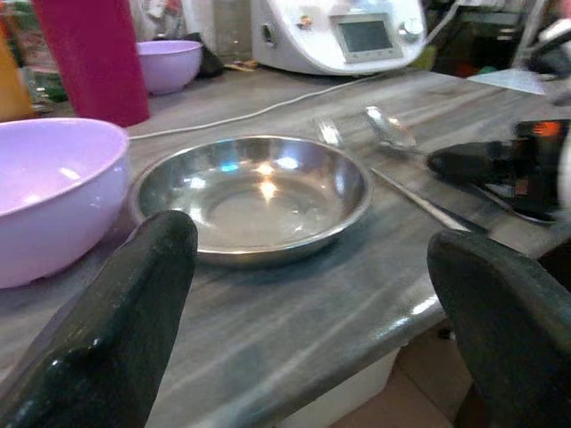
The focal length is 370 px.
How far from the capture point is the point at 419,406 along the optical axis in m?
0.854

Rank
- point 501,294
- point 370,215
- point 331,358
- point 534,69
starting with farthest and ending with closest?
point 370,215
point 534,69
point 331,358
point 501,294

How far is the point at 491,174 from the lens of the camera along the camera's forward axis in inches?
10.15

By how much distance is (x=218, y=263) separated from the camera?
199mm

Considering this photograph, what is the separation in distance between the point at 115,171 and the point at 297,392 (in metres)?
0.142

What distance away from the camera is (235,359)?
0.162m

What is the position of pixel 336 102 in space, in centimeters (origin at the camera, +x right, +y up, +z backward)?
(6.8, 15.1, -49.9)

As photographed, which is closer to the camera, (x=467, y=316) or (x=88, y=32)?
(x=467, y=316)

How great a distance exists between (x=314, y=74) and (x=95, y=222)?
0.475m

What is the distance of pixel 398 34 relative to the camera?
61.3cm

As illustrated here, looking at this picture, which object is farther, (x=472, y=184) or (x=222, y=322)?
(x=472, y=184)

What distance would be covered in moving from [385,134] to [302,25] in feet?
1.032

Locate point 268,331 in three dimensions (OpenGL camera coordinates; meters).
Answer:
(-0.009, -0.058, -0.175)

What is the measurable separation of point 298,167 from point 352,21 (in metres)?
0.416

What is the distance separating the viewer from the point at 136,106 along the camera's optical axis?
43.5 centimetres

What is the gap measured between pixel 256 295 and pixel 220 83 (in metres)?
0.495

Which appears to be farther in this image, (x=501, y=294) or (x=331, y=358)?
(x=331, y=358)

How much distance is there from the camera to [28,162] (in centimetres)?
24.3

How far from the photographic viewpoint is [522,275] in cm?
6.8

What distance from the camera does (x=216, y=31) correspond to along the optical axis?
686mm

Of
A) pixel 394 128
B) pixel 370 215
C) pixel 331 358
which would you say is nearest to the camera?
pixel 331 358

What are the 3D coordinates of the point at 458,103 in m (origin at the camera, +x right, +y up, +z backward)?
(0.231, 0.146, -0.486)

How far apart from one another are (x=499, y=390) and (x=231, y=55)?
75.7cm
